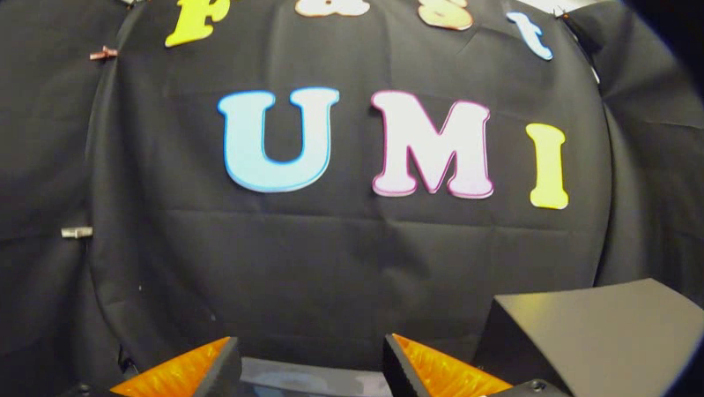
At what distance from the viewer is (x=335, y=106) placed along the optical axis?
2.404 ft

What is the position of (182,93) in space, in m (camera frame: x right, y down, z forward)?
(-0.486, -0.381, 0.704)

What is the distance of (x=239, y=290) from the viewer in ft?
2.290

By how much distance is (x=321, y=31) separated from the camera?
0.739 meters

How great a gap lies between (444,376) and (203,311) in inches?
31.89

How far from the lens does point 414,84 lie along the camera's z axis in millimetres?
750

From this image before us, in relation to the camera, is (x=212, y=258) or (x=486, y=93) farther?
(x=486, y=93)

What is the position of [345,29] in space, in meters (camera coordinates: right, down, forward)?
(0.002, -0.598, 0.744)

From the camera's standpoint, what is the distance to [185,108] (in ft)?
2.309

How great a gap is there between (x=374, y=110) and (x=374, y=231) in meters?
0.364

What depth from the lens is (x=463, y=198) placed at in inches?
29.42

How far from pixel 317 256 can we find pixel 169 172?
19.55 inches

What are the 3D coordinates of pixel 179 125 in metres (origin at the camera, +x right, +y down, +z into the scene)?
(-0.483, -0.256, 0.701)

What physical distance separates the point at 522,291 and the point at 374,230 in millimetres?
531

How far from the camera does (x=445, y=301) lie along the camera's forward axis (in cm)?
73.1

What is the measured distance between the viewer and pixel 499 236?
74.9 cm

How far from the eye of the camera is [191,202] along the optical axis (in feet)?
2.284

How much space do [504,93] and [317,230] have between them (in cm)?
75.1

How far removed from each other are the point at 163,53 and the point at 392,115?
0.791 meters

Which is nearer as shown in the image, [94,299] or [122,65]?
[94,299]
